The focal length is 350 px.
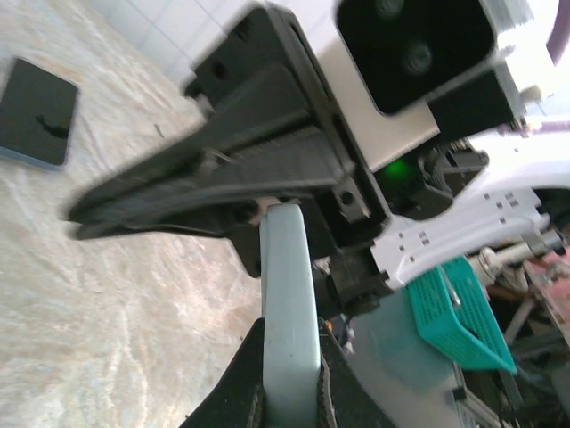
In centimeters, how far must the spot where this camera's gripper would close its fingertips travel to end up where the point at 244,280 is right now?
39.7

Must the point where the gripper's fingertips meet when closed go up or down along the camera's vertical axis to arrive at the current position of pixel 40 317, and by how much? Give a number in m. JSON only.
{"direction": "down", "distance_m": 0.052}

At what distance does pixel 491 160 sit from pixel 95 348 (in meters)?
0.365

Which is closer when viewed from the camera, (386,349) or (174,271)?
(174,271)

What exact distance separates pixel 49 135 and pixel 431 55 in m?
0.401

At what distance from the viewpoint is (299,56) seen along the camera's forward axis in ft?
0.416

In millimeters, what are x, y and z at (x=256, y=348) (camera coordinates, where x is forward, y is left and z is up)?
(74, 6, -28)

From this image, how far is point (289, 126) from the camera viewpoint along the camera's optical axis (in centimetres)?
11.6

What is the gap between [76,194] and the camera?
36.9 cm

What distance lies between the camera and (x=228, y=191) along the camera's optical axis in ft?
0.322

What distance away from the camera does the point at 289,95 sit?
0.116 metres

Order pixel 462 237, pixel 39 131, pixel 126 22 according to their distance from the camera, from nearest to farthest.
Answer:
pixel 39 131 → pixel 462 237 → pixel 126 22

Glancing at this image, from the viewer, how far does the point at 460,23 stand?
86 mm

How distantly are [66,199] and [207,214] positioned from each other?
0.980 ft

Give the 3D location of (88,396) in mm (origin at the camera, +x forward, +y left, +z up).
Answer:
(281, 159, -147)

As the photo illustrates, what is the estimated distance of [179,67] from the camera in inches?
26.48

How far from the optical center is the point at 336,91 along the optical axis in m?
0.135

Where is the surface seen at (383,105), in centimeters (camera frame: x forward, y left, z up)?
(11.0, -3.1, 3.5)

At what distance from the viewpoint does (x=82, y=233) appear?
8.5 cm

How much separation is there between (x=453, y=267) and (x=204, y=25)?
0.915 meters

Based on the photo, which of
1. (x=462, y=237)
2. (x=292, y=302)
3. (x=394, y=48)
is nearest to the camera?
(x=292, y=302)

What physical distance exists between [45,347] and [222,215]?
24.3 centimetres

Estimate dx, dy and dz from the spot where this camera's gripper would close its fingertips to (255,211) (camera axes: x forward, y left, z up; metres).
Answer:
(0.044, 0.013, 0.034)

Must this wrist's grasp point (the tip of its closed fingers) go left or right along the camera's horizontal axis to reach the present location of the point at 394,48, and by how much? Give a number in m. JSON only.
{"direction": "right", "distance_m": 0.030}

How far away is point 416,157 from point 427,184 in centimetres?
2.0

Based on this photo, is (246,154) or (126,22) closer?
(246,154)
